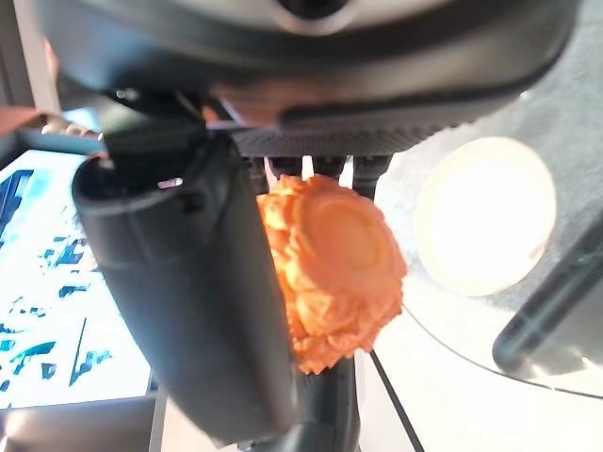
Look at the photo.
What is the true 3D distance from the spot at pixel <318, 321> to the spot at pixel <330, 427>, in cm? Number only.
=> 11.0
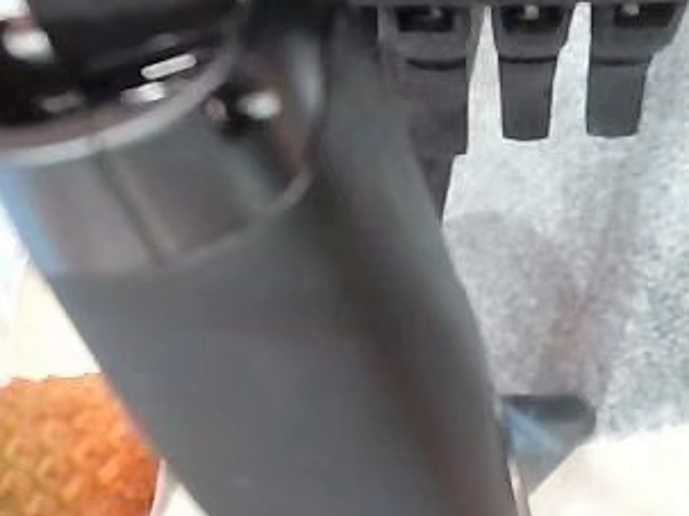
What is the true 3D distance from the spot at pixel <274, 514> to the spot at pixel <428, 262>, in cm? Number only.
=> 3.1
